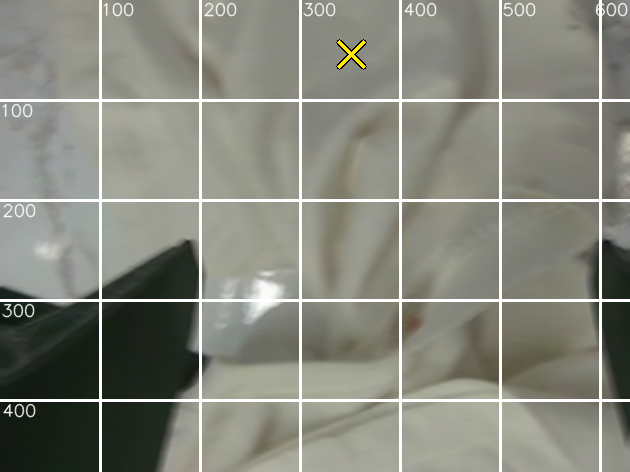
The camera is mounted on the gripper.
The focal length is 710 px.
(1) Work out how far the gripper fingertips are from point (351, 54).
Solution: 0.155 meters
